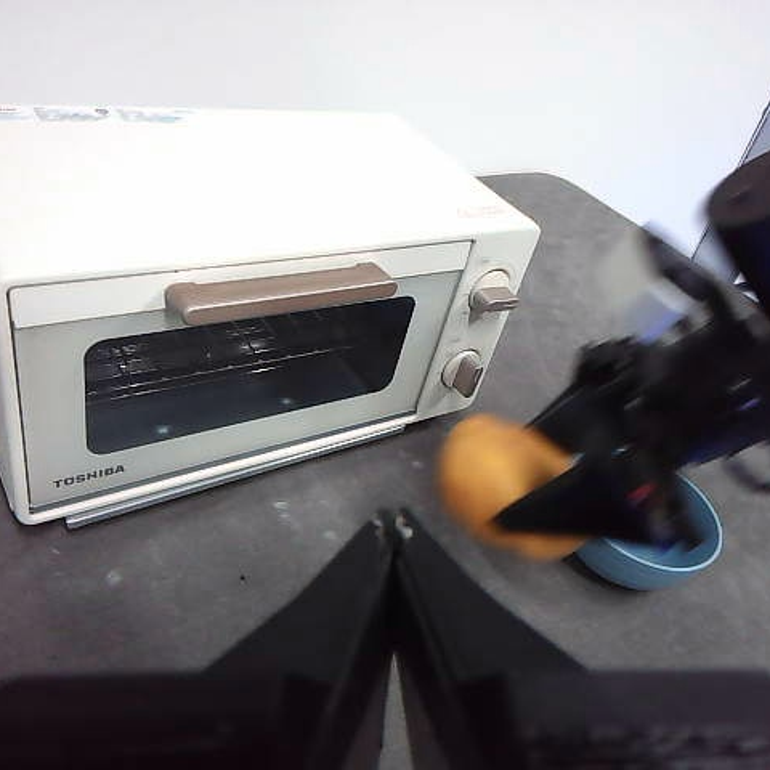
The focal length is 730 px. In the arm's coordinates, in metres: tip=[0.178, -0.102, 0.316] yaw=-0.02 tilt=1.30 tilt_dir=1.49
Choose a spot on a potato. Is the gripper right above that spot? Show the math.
Potato: at (496, 480)
Spot straight below the gripper: below the picture
Error right in the picture ≈ 0.096 m
Error up in the picture ≈ 0.218 m
Picture right, in the arm's axes = (cos(yaw), sin(yaw)) = (cos(-0.02), sin(-0.02)) = (1.000, -0.020)
Picture up, in the arm's axes = (-sin(yaw), cos(yaw)) = (0.020, 1.000)
Move = error right * picture right + error up * picture up = 0.096 * (1.000, -0.020) + 0.218 * (0.020, 1.000) = (0.100, 0.216) m
New position = tip + move = (0.178, -0.102) + (0.100, 0.216) = (0.278, 0.114) m
Distance to move = sqrt(0.100^2 + 0.216^2) = 0.238 m
Lined up (within 0.02 m)? 0.238 >= 0.02, so no
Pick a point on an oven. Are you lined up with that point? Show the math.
Oven: at (222, 305)
Spot straight below the gripper: below the picture
Error right in the picture ≈ -0.068 m
Error up in the picture ≈ 0.255 m
Picture right, in the arm's axes = (cos(yaw), sin(yaw)) = (cos(-0.02), sin(-0.02)) = (1.000, -0.020)
Picture up, in the arm's axes = (-sin(yaw), cos(yaw)) = (0.020, 1.000)
Move = error right * picture right + error up * picture up = -0.068 * (1.000, -0.020) + 0.255 * (0.020, 1.000) = (-0.063, 0.256) m
New position = tip + move = (0.178, -0.102) + (-0.063, 0.256) = (0.115, 0.154) m
Distance to move = sqrt((-0.063)^2 + 0.256^2) = 0.264 m
Lined up (within 0.02 m)? 0.264 >= 0.02, so no
